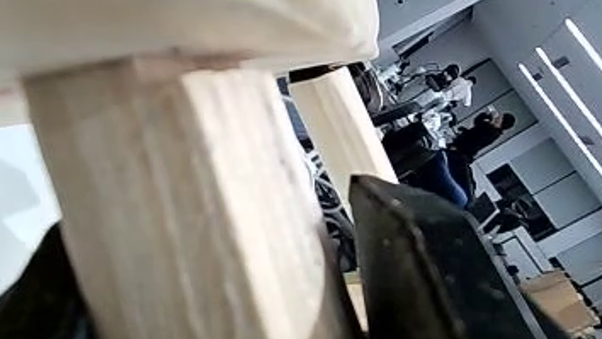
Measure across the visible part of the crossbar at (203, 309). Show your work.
Physical size ≈ 3.0 cm
Edges: (101, 338), (331, 275)
Size in pixels = √((331 − 101)² + (338 − 275)²) = 238 px
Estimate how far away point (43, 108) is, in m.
0.063
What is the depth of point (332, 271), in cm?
7.3
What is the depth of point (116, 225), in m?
0.060
